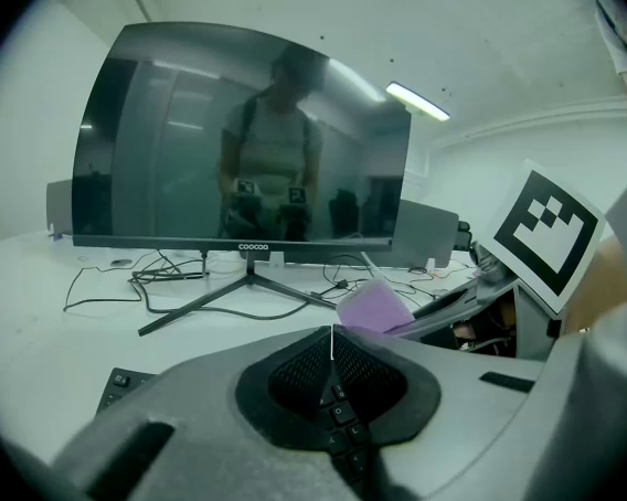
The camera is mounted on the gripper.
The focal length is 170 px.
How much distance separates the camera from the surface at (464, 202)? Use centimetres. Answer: 231.6 centimetres
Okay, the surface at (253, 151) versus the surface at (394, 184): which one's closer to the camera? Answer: The surface at (253, 151)
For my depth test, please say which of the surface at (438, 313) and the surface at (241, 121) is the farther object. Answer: The surface at (241, 121)
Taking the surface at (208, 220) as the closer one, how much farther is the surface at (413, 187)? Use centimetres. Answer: 294.9 centimetres
